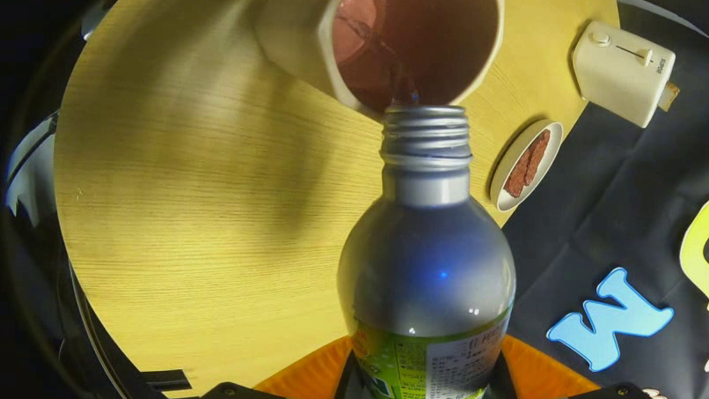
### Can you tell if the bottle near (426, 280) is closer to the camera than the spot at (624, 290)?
Yes

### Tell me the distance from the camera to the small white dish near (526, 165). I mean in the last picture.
Roughly 47.3 cm.

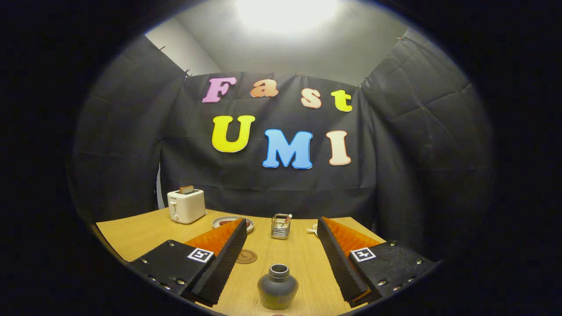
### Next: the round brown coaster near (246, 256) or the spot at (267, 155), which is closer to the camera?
Closer: the round brown coaster near (246, 256)

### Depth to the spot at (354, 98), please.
Estimated at 99.3 cm.

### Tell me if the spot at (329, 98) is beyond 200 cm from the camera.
No

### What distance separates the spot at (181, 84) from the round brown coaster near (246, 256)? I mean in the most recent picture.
I'd say 178.6 cm.

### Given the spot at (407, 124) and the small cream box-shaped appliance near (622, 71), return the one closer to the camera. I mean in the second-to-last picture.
The closer one is the spot at (407, 124).

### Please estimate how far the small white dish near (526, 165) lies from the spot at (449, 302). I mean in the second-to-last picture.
They're about 51.2 cm apart.

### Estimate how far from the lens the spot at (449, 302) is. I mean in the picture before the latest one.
Somewhere near 7.1 cm.

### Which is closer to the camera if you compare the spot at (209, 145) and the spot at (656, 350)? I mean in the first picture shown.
It looks like the spot at (209, 145) is nearer.

